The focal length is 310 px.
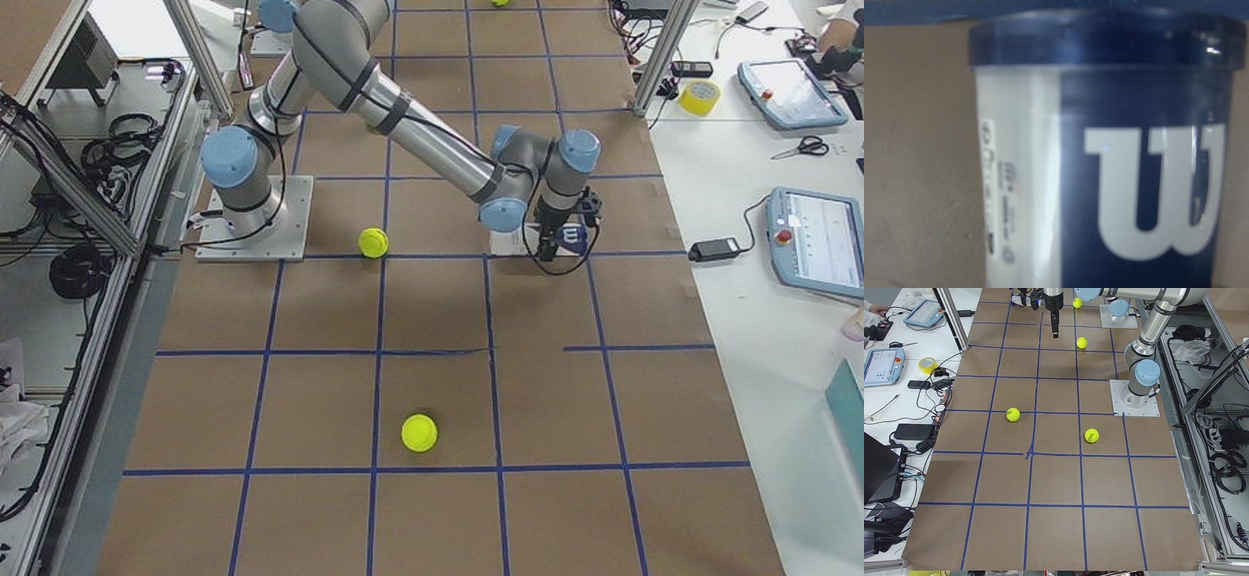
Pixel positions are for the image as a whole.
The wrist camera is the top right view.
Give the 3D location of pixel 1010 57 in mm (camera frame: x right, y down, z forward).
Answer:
(-9, -17, 64)

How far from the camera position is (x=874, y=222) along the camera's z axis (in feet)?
0.481

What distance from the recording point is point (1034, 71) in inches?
2.43

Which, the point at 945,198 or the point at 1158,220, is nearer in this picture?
the point at 1158,220

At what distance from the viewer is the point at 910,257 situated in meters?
0.151

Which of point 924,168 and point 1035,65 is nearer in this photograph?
point 1035,65

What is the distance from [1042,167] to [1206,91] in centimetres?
4.1

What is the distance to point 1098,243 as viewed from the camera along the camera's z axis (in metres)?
0.065

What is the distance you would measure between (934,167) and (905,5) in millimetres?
69

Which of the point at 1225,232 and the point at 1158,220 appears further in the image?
the point at 1225,232

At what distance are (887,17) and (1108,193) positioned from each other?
0.120 metres

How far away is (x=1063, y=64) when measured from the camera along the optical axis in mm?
59

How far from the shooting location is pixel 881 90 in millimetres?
135

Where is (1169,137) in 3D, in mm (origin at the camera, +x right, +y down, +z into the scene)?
(23, -1, 63)

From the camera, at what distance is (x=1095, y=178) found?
0.063 meters

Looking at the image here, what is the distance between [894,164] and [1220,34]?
15.1 centimetres

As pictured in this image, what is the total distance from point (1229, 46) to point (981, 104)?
0.107 meters

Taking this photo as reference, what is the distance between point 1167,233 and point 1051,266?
0.087 ft

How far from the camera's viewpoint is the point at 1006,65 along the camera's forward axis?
0.064 metres

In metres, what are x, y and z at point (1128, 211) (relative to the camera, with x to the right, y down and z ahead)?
(0.015, 0.014, 0.064)

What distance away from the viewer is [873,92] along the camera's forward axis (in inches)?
5.31
